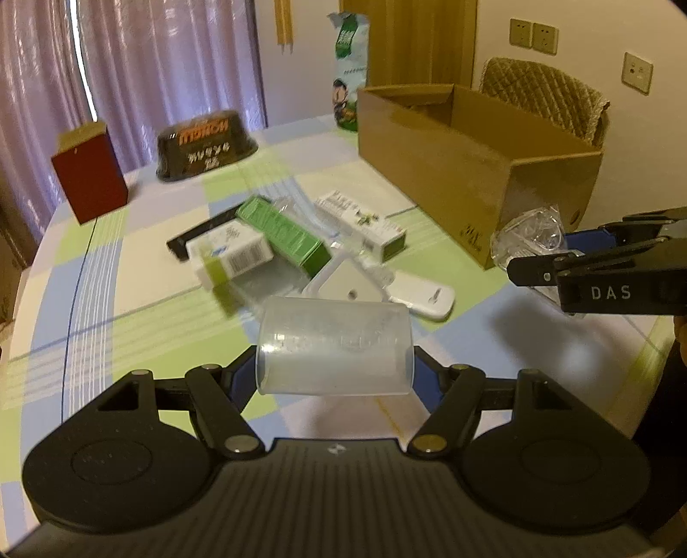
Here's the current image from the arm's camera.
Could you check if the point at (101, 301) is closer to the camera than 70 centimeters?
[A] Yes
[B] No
[A] Yes
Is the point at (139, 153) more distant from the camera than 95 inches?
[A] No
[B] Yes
[A] No
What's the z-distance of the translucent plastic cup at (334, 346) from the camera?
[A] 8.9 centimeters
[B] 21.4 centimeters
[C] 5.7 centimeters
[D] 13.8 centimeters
[D] 13.8 centimeters
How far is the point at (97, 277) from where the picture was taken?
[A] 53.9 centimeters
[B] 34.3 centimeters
[B] 34.3 centimeters
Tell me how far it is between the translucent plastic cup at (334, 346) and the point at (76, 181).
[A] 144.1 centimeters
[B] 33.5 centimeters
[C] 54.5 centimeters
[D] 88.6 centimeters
[C] 54.5 centimeters
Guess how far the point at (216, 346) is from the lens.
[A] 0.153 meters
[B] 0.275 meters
[B] 0.275 meters
